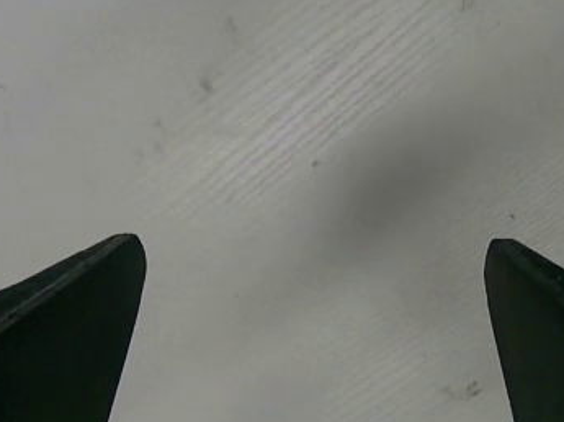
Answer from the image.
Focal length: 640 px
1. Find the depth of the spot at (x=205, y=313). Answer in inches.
12 in.
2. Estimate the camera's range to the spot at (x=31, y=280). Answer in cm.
Looks like 12 cm.
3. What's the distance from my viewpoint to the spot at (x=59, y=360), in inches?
Estimated at 4 in.
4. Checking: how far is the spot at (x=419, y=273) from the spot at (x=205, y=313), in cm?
11 cm
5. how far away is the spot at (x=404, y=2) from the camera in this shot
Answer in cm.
27 cm, roughly.
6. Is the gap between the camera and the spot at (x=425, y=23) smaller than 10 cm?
no
